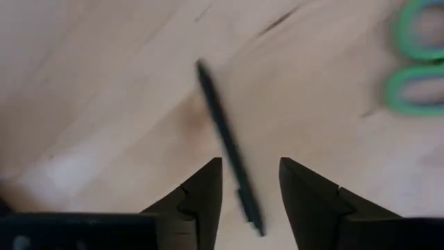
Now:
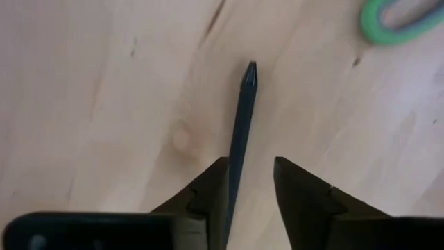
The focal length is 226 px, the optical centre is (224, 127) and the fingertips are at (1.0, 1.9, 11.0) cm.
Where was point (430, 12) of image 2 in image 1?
[441, 103]
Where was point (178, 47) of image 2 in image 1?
[234, 33]
